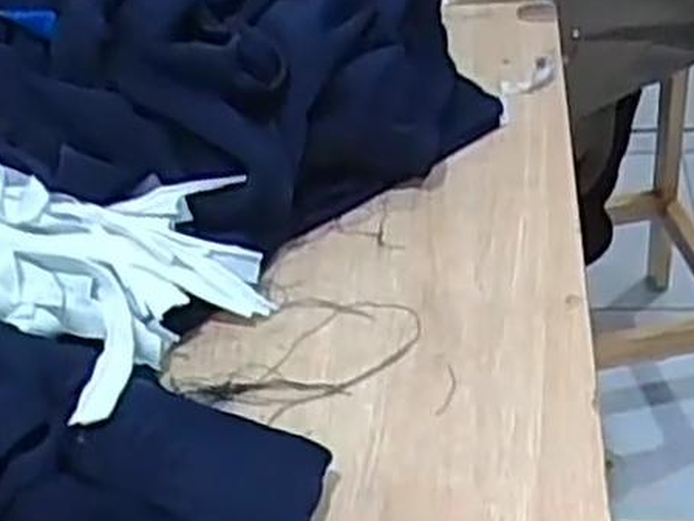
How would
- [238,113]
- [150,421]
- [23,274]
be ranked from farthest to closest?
[238,113] > [23,274] > [150,421]

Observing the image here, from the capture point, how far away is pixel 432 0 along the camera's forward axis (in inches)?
25.55

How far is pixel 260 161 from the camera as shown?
57.6 centimetres

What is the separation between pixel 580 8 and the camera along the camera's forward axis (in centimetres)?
96.8

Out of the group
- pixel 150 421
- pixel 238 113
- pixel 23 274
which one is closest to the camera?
pixel 150 421

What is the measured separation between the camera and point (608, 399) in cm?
152.8

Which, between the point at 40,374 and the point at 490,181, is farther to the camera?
the point at 490,181

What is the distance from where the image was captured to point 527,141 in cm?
66.3

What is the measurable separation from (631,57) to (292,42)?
1.550 ft

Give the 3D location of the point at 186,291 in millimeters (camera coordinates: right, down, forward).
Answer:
(-78, 15, 543)

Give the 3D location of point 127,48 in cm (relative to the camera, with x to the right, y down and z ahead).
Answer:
(-11.4, -10.8, 59.0)

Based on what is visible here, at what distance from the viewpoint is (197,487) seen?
1.470 ft

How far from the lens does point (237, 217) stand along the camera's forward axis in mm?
577

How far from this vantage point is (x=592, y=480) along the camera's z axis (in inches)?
18.78

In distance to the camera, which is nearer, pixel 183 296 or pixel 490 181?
pixel 183 296

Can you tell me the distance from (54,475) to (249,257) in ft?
0.519

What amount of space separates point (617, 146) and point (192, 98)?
0.753 m

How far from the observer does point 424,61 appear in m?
0.642

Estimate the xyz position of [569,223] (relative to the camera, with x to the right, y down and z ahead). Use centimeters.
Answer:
(12.0, -1.9, 60.6)

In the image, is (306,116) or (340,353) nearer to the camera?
(340,353)

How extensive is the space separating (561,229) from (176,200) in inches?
8.04

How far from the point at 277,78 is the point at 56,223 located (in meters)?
0.135

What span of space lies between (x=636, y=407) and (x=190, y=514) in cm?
116.2
